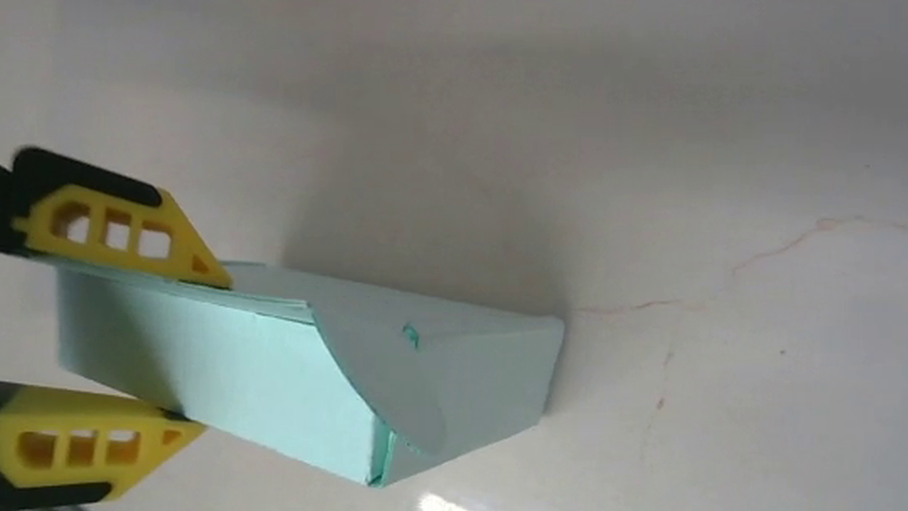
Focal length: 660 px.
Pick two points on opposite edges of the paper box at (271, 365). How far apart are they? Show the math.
Actual size ≈ 17.8 cm
Edges: (58, 327), (541, 415)
Size in pixels = √((541 - 58)² + (415 - 327)²) = 491 px
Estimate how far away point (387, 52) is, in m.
0.297
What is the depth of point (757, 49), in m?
0.212
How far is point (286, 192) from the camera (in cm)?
33.2
